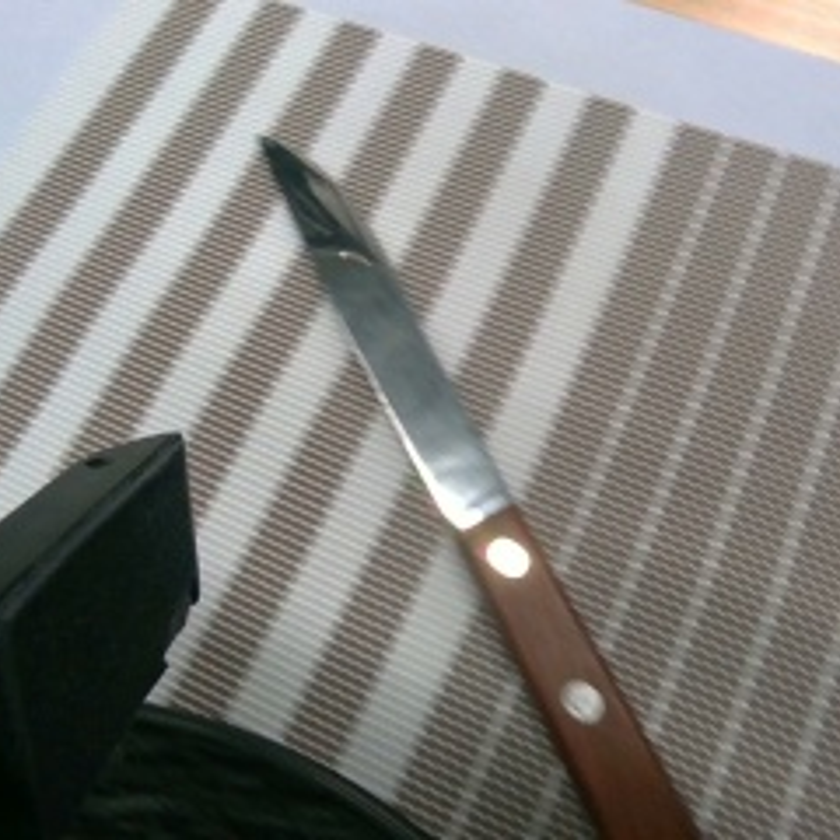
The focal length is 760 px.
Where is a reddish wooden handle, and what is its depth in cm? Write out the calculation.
Pixel: (617, 771)
Endpoints: (541, 704), (606, 668)
Span in the image = √((606 - 541)² + (704 - 668)²) = 74 px
Physical span ≈ 1.3 cm
Depth = focal length × physical span / span in the image = 760 × 1.3 / 74 = 13.4 cm
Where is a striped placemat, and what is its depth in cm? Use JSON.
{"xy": [715, 309], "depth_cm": 16.5}
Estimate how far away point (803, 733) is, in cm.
13.6
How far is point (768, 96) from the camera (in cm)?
18.4
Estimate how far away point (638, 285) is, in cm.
16.8
